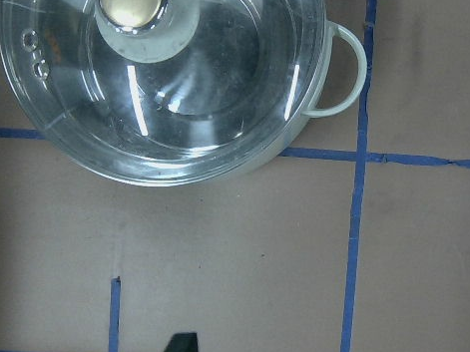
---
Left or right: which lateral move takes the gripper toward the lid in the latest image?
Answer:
left
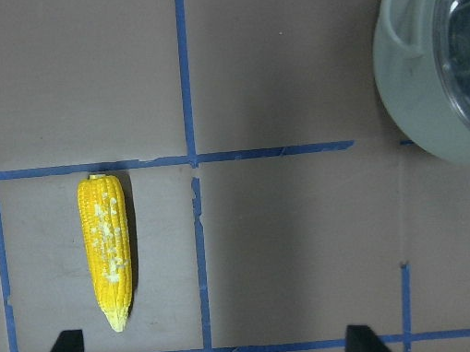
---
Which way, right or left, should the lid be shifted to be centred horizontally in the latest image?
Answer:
left
